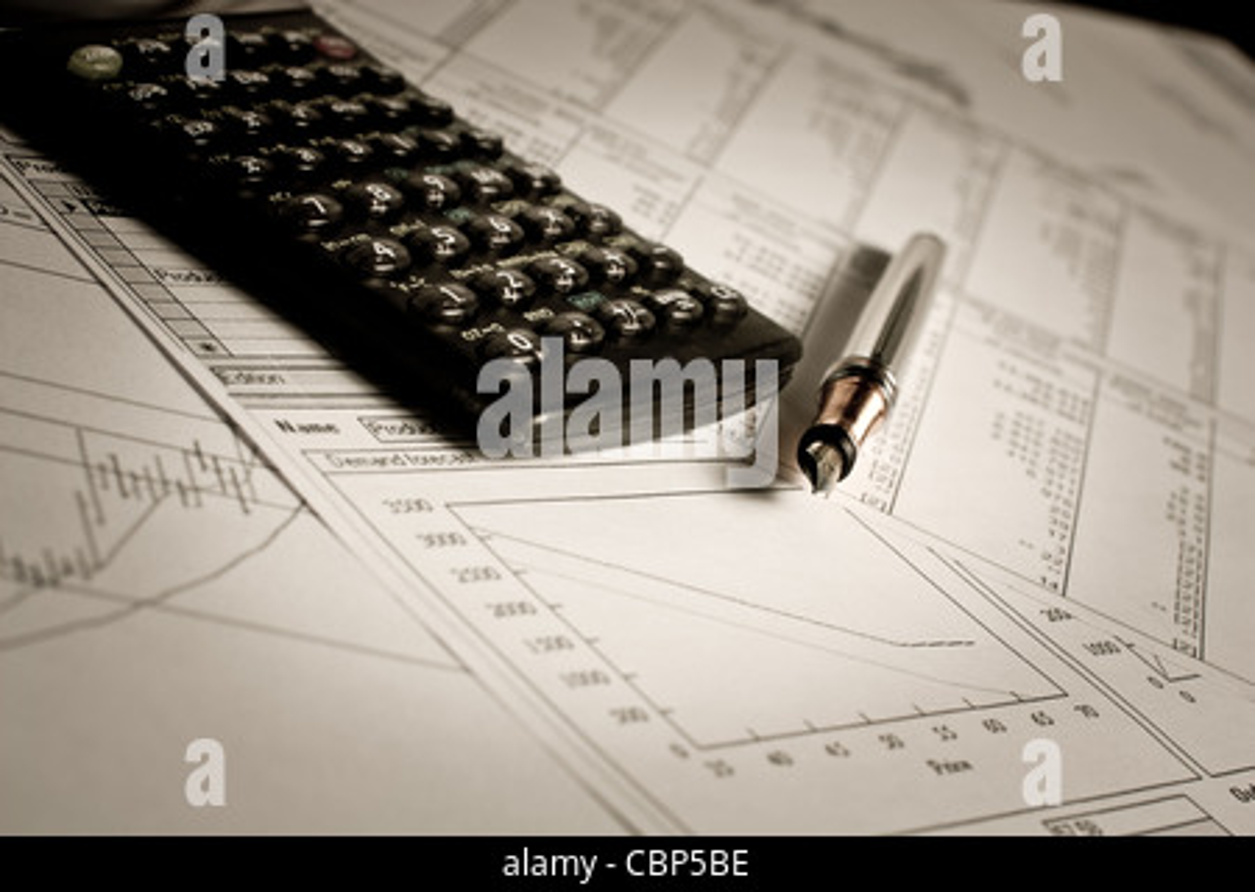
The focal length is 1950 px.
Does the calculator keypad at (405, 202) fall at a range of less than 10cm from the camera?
no
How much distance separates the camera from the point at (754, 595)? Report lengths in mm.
about 289mm
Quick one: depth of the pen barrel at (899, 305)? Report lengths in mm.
about 364mm
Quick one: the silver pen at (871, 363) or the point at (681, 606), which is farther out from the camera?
the silver pen at (871, 363)
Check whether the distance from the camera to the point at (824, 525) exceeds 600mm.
no
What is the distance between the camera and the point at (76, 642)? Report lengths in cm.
about 24.7cm
